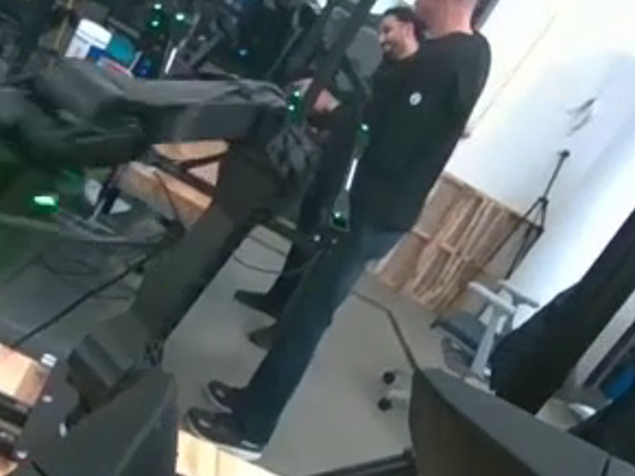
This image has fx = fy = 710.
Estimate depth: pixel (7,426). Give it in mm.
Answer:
It's roughly 707 millimetres from the lens.
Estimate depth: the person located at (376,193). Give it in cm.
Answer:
Its depth is about 226.7 centimetres.
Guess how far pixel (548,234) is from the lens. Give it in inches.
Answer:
Looks like 205.4 inches.
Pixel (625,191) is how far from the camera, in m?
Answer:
4.775 metres.
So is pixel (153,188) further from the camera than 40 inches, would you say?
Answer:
Yes.
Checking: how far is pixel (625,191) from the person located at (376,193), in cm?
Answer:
The distance is about 307.6 centimetres.
